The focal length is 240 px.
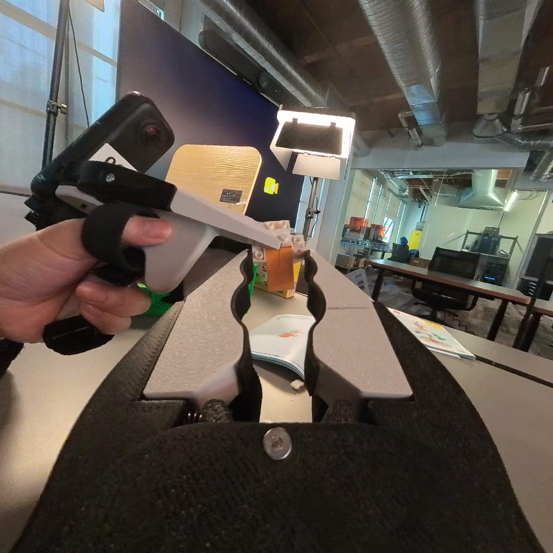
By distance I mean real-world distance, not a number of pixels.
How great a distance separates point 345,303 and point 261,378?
21.2cm

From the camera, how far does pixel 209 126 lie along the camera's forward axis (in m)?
1.652

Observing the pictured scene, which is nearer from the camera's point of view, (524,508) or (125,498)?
(125,498)

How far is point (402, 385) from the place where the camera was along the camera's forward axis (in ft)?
0.213

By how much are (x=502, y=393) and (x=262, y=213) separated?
2082 millimetres

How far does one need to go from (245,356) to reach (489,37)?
138.08 inches

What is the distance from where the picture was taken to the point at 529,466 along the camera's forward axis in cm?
21.5

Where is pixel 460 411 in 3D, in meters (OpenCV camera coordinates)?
(0.045, 0.033, 0.059)

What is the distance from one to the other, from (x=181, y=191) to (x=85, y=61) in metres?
3.267

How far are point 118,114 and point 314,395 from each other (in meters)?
0.301

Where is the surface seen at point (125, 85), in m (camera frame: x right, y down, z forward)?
(-0.790, -1.004, 1.284)

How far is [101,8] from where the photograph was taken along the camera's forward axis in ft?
2.406

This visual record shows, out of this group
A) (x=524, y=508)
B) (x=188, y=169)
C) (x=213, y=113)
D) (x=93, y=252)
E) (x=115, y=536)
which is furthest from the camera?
(x=213, y=113)

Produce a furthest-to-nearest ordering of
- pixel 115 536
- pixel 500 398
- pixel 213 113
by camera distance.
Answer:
1. pixel 213 113
2. pixel 500 398
3. pixel 115 536

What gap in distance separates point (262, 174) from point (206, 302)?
7.198 ft

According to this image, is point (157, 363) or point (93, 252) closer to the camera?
point (157, 363)

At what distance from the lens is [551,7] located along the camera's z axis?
225.9cm

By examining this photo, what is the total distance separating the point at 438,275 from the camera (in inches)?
85.06

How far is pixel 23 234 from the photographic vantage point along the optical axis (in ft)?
7.185

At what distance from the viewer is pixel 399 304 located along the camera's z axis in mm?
3964

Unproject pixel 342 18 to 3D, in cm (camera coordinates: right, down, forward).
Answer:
(71.1, -276.8, 257.4)

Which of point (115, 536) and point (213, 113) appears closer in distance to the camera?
point (115, 536)

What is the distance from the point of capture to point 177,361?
73mm
